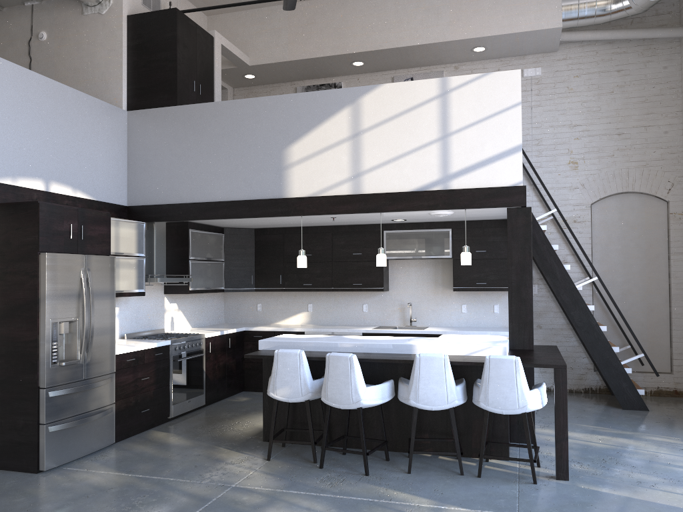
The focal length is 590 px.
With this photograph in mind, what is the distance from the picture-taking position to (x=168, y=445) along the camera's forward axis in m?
5.52

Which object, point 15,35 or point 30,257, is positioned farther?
point 15,35

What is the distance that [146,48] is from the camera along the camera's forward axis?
6.82 meters

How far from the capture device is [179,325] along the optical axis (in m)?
7.81

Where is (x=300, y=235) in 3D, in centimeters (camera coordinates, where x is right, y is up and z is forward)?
(-58, 41, 830)

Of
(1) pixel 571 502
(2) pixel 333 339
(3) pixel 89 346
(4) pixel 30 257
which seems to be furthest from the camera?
(2) pixel 333 339

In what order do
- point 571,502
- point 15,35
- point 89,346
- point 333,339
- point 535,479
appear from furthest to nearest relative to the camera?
point 15,35 > point 333,339 > point 89,346 > point 535,479 > point 571,502

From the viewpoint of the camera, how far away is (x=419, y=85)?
5.83 metres

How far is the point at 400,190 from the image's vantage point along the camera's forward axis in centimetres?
587

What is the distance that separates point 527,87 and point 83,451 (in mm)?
6968

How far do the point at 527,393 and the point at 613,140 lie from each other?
4.79 metres

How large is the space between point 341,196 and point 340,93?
1069 millimetres

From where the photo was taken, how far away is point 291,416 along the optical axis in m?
5.54

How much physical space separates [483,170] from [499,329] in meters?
2.57

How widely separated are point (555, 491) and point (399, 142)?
11.2 feet

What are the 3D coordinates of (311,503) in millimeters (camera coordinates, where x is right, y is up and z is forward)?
(-203, -1631, 4054)

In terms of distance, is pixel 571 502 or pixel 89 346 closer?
pixel 571 502

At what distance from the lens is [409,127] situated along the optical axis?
19.2 feet

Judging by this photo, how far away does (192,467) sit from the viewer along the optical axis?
4.86 m

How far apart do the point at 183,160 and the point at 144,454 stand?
3.15 meters

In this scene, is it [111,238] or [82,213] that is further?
[111,238]

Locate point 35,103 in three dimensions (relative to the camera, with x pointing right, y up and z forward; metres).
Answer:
(-2.86, 1.52, 5.53)

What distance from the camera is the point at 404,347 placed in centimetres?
524
